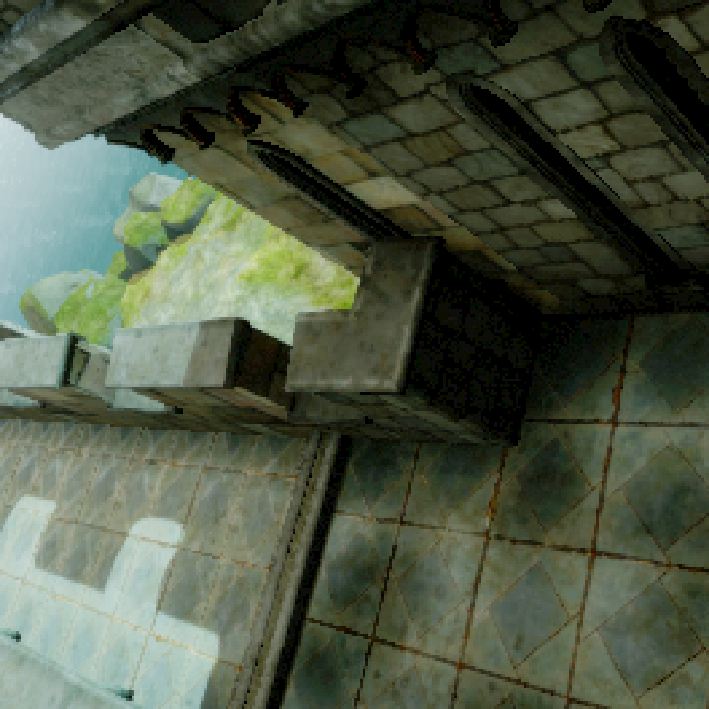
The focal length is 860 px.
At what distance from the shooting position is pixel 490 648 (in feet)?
21.8

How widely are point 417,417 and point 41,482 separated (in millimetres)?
8981

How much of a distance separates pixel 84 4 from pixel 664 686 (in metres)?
5.29

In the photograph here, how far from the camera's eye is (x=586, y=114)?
14.8 feet

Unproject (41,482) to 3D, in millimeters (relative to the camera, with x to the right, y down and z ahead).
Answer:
(-4903, 1973, 14034)

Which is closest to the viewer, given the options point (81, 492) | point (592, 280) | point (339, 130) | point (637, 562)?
point (339, 130)

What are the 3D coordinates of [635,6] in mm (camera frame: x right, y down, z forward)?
(1249, -1548, 3662)

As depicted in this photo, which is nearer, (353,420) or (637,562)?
(637,562)

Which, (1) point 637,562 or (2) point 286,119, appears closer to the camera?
(2) point 286,119

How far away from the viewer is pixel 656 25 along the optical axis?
3736 mm

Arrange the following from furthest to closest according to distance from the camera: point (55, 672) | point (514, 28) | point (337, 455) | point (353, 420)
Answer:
point (55, 672)
point (337, 455)
point (353, 420)
point (514, 28)

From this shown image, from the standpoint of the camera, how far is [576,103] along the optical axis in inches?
175

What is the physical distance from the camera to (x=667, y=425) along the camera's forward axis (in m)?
6.24

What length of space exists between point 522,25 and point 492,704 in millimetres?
4837

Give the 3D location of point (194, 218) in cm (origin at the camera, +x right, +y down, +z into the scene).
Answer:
(-633, -551, 3456)

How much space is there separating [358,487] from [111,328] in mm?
29615

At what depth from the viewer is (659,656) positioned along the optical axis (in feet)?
18.7

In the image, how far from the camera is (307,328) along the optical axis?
281 inches

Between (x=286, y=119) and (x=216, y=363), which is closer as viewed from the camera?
(x=286, y=119)

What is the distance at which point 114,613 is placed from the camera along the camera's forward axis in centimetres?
1105

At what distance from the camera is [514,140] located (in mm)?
4989

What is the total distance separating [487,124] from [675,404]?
107 inches

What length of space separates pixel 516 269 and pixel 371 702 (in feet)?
12.3
